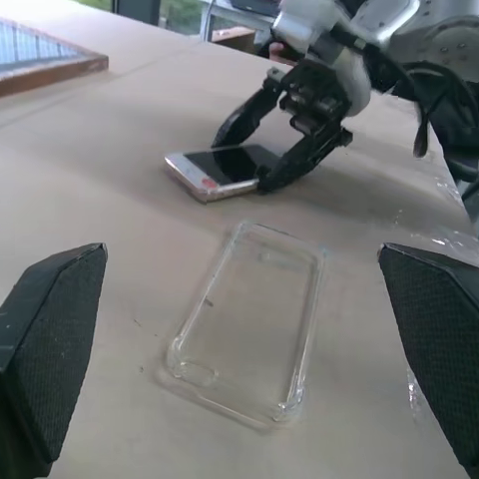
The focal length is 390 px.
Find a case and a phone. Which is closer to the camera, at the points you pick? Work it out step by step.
Case: pixel (246, 324), depth ≈ 18.0 cm
Phone: pixel (221, 167), depth ≈ 28.1 cm
Comparison: 18.0 < 28.1
Closer: case
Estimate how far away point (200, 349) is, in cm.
16.3
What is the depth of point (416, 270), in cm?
8.4
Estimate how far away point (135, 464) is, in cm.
12.0
